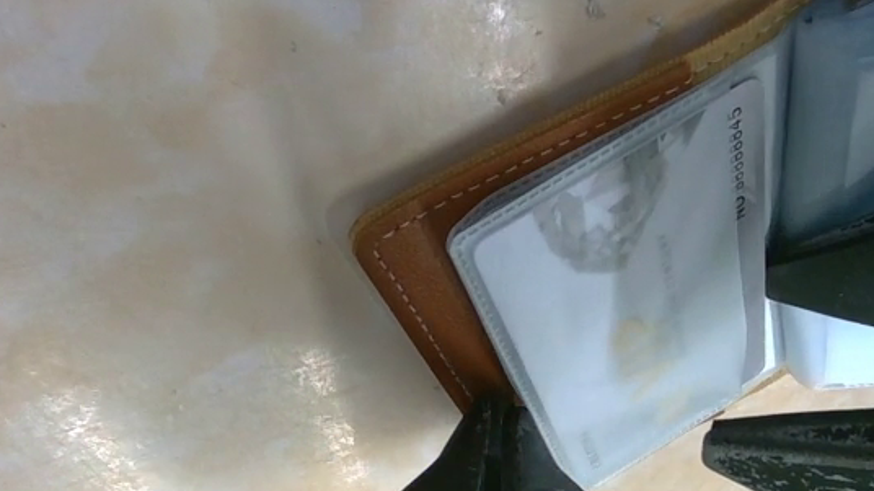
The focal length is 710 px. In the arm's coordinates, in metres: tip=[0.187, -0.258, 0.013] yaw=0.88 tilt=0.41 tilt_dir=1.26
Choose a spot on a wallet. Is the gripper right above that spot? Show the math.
Wallet: pixel (565, 263)
Where the gripper would land: (488, 406)
Error right in the picture ≈ 0.010 m
Error up in the picture ≈ 0.043 m
Picture right, in the arm's axes = (cos(yaw), sin(yaw)) = (cos(0.88), sin(0.88)) = (0.637, 0.771)
Picture up, in the arm's axes = (-sin(yaw), cos(yaw)) = (-0.771, 0.637)
Move = error right × picture right + error up × picture up = 0.010 × (0.637, 0.771) + 0.043 × (-0.771, 0.637) = (-0.027, 0.035) m
Goal = tip + move = (0.187, -0.258) + (-0.027, 0.035) = (0.160, -0.223) m
Distance to move = √((-0.027)² + 0.035²) = 0.044 m
Lined up (within 0.02 m)? 0.044 ≥ 0.02, so no
